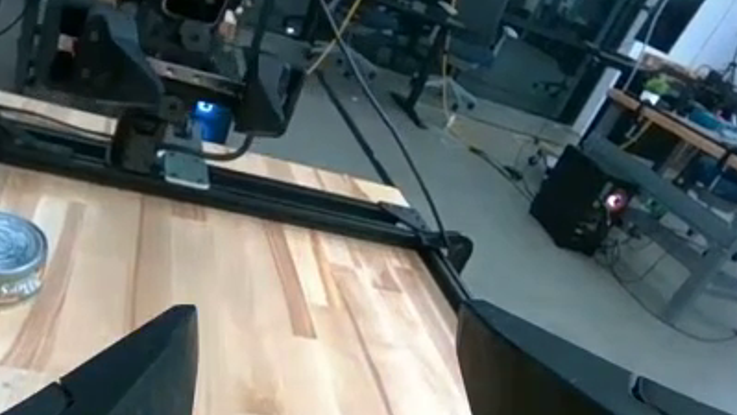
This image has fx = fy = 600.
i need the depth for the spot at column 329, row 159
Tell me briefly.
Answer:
The z-distance from the camera to the spot at column 329, row 159 is 337 centimetres.
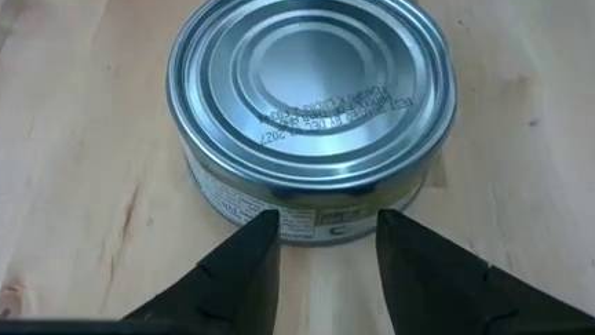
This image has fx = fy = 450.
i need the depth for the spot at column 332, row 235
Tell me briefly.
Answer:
The z-distance from the camera to the spot at column 332, row 235 is 12 centimetres.
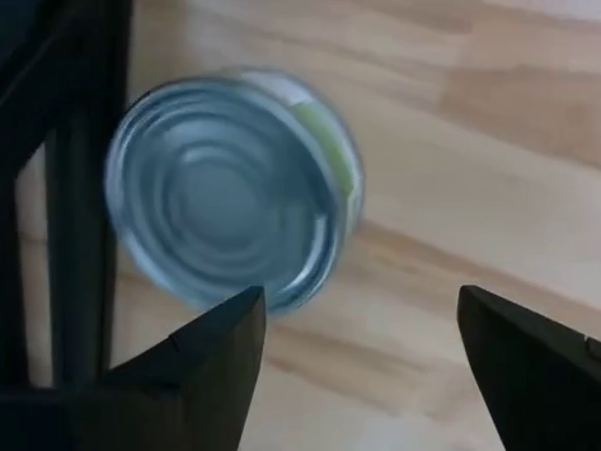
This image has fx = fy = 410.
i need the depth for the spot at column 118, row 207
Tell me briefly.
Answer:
The z-distance from the camera to the spot at column 118, row 207 is 15 centimetres.
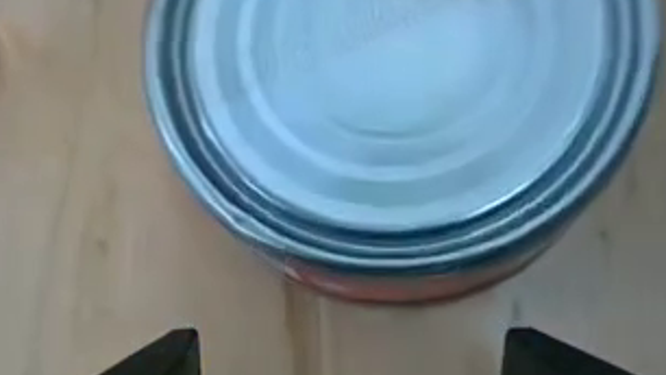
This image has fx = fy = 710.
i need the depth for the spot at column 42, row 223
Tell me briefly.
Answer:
The z-distance from the camera to the spot at column 42, row 223 is 15 centimetres.
